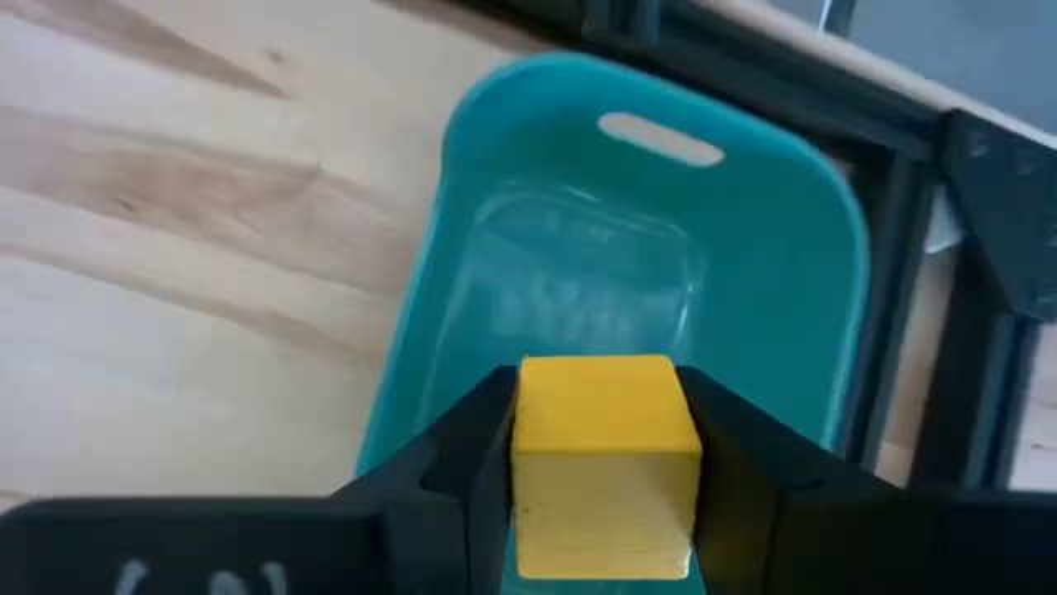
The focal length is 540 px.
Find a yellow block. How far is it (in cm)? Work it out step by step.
Location: (603, 433)
Opposite edges: (512, 468), (699, 468)
Span in pixels = 699 - 512 = 187 px
Real span ≈ 2.9 cm
Distance from the camera = focal length × real span / span in pixels = 540 × 2.9 / 187 = 8.4 cm
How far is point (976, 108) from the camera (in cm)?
20.8
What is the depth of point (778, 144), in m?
0.129
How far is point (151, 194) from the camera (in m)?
0.152
